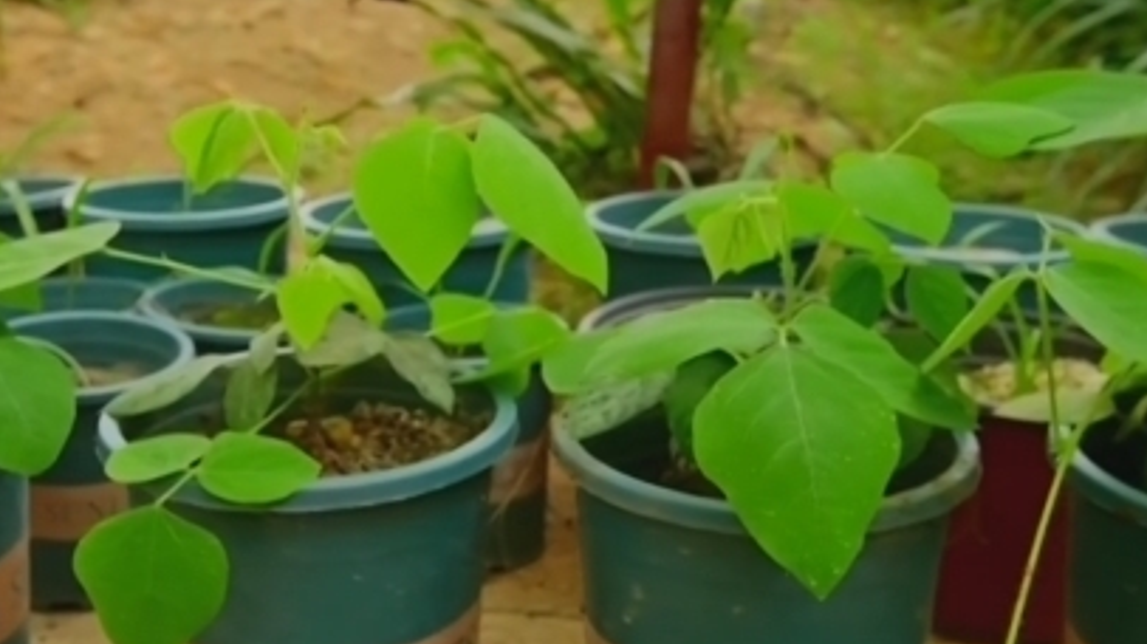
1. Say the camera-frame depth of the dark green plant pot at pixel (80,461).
About 41.7 in
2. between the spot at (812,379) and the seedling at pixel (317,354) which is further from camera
The seedling at pixel (317,354)
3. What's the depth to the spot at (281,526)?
About 30.9 in
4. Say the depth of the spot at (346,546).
About 31.2 in
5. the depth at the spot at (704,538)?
About 30.1 in
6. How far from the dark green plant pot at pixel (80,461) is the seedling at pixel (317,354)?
About 11.8 in
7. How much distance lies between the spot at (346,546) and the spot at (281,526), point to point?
About 1.2 in
